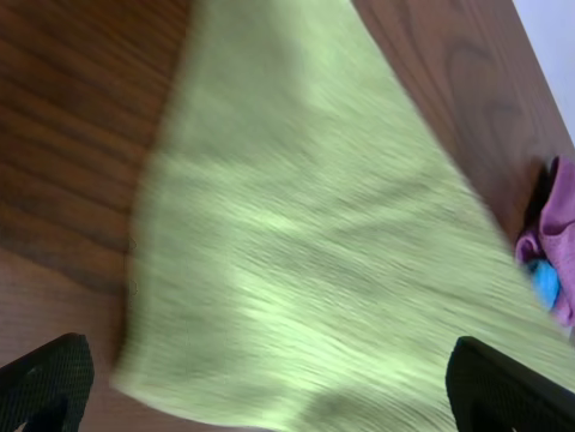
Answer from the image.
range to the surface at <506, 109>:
44.3 cm
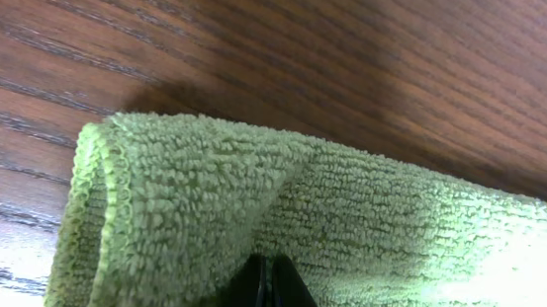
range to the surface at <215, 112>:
9.3 cm
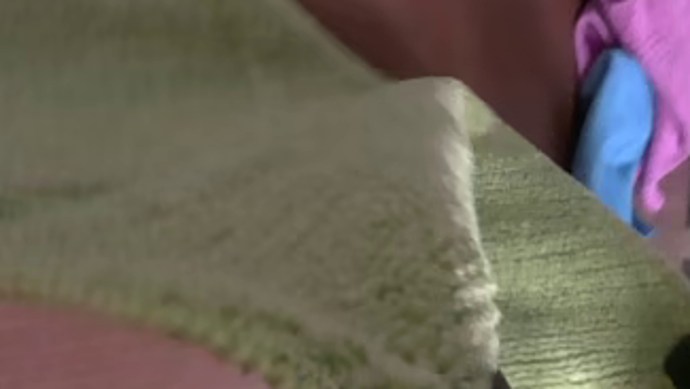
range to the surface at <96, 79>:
22.4 cm
